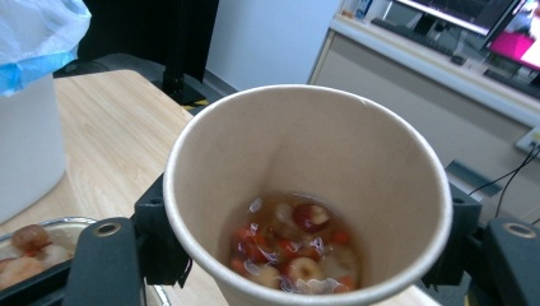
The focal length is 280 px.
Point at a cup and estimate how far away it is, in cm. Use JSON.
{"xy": [306, 147], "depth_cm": 12.2}
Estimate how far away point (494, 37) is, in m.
1.30
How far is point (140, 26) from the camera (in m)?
1.58
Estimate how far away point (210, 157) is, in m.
0.09
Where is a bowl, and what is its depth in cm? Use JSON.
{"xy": [29, 245], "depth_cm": 17.9}
